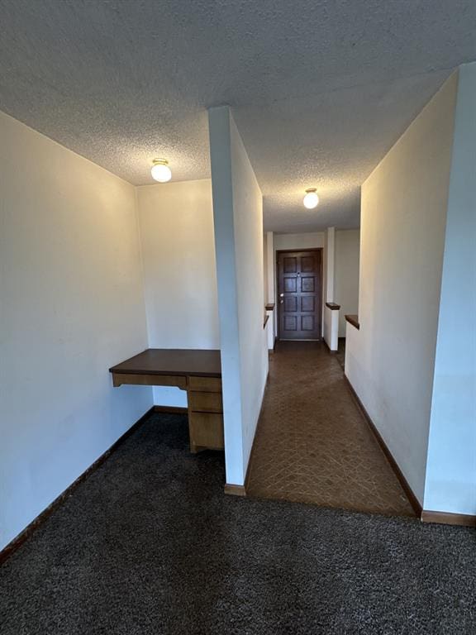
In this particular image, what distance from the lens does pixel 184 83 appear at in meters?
1.32

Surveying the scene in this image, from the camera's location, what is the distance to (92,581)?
1334mm

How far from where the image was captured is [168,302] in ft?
9.37

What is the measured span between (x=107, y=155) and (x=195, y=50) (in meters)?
1.21

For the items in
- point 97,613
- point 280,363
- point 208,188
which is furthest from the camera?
point 280,363

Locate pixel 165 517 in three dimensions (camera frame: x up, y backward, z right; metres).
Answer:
(-1.26, -1.69, -0.46)

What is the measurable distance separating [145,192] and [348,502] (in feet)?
10.3

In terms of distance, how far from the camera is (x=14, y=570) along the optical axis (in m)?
1.41

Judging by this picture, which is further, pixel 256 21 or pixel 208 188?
pixel 208 188

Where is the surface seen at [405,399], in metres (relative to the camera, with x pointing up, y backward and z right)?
(-0.56, -1.83, 1.14)

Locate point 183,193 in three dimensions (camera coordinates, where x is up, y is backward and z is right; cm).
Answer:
(121, -263, -53)

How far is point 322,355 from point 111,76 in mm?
4667

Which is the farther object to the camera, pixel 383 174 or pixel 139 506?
pixel 383 174

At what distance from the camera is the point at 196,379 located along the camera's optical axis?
84.0 inches

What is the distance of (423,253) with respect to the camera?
1.58 metres

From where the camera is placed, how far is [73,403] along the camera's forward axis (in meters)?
1.97

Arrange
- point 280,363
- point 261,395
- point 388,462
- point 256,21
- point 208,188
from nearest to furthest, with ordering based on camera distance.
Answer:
point 256,21 < point 388,462 < point 208,188 < point 261,395 < point 280,363

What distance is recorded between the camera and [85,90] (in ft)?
4.42

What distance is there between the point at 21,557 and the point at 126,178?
9.23 ft

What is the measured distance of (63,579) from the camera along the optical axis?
1.36 meters

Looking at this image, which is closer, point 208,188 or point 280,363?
point 208,188

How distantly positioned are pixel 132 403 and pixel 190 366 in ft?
2.91

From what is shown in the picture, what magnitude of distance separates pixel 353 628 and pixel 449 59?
8.25 feet
